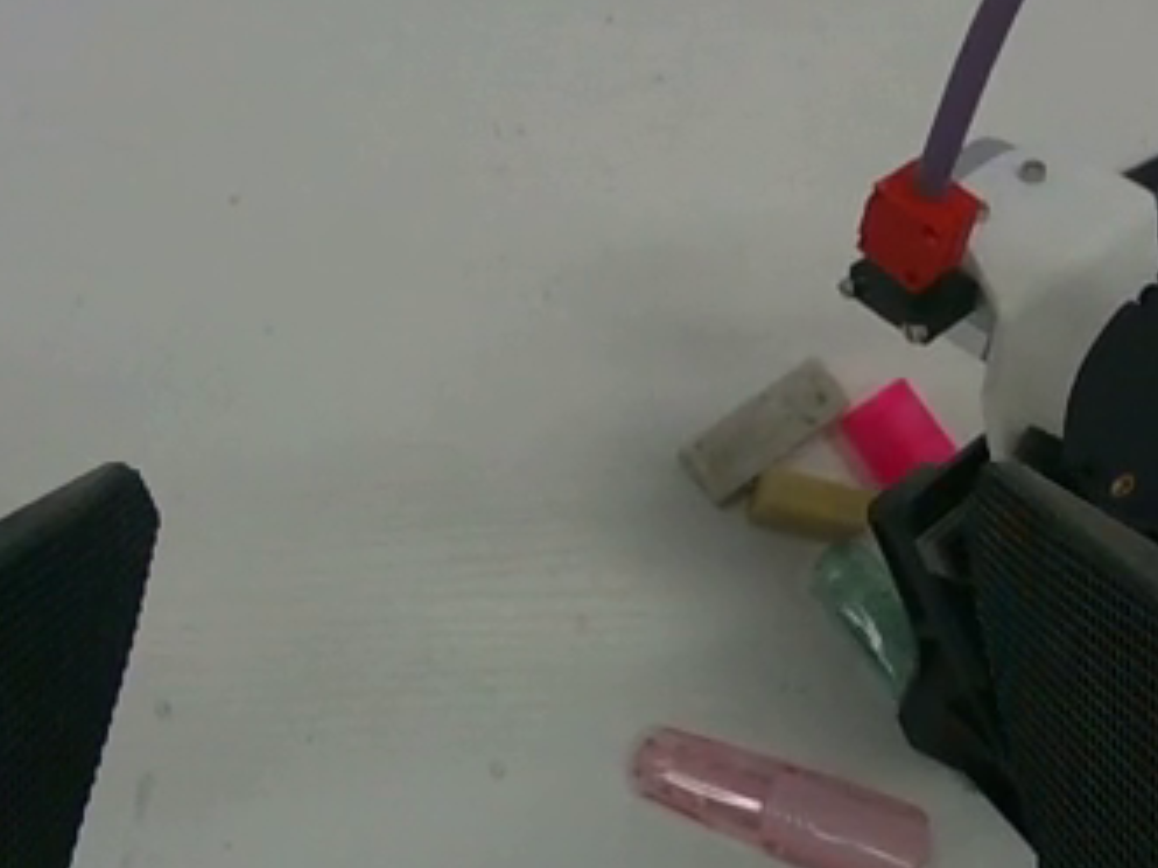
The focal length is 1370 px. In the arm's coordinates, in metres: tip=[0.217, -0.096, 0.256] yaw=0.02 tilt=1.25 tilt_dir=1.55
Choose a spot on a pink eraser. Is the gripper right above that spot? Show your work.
Pink eraser: at (890, 428)
Going straight down, the gripper lands at: (448, 778)
Offset right in the picture ≈ 0.129 m
Offset up in the picture ≈ 0.103 m
Picture right, in the arm's axes = (cos(yaw), sin(yaw)) = (cos(0.02), sin(0.02)) = (1.000, 0.020)
Picture up, in the arm's axes = (-sin(yaw), cos(yaw)) = (-0.020, 1.000)
Move = offset right × picture right + offset up × picture up = 0.129 × (1.000, 0.020) + 0.103 × (-0.020, 1.000) = (0.127, 0.106) m
Target = tip + move = (0.217, -0.096) + (0.127, 0.106) = (0.344, 0.010) m
Length of the move = √(0.127² + 0.106²) = 0.165 m
Lined up (within 0.02 m)? 0.165 ≥ 0.02, so no
